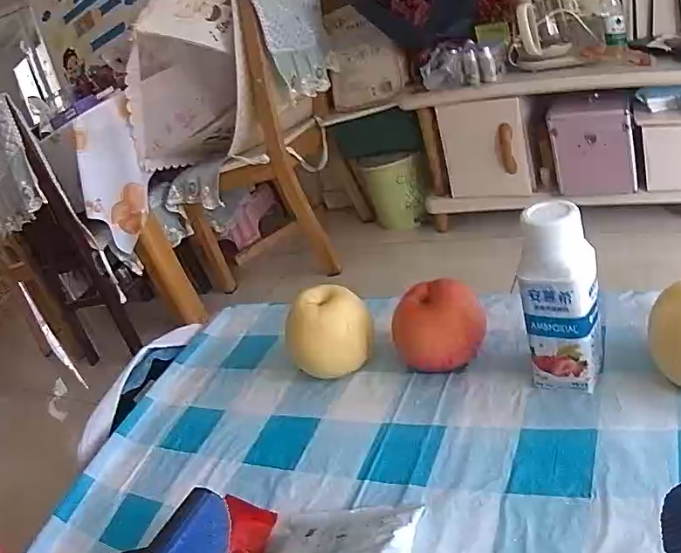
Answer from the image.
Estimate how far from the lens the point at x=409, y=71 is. Seen from the camera, the point at x=409, y=71 lies at a depth of 1.56 meters.
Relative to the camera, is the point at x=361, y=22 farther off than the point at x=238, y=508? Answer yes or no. yes
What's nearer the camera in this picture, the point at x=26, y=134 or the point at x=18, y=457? Depth-wise, of the point at x=26, y=134 and the point at x=18, y=457, the nearer is the point at x=26, y=134.
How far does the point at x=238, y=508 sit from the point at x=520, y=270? distance from the point at x=520, y=270 to the point at x=238, y=508 is roughly 0.25 meters
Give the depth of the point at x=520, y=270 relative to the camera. The z-distance from the camera to the point at x=520, y=270 is 0.34 meters.
